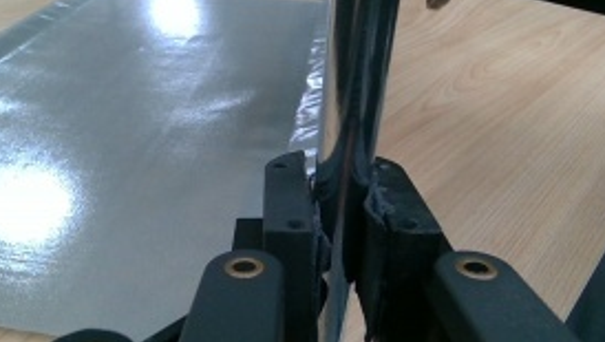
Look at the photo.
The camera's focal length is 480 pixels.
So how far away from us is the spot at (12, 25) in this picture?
The camera is 0.407 m from the spot at (12, 25).

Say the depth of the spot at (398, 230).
0.077 m, roughly.

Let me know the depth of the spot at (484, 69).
About 0.391 m.

